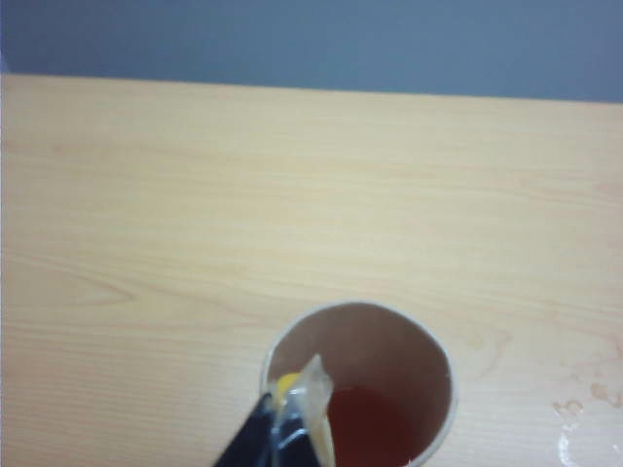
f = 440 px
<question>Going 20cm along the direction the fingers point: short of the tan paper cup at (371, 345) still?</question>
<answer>no</answer>
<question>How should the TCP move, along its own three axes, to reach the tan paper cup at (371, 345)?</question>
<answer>3.2cm to the right, then 6.4cm down, then 8.9cm forward</answer>
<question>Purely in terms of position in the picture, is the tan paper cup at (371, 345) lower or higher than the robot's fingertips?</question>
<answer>higher</answer>
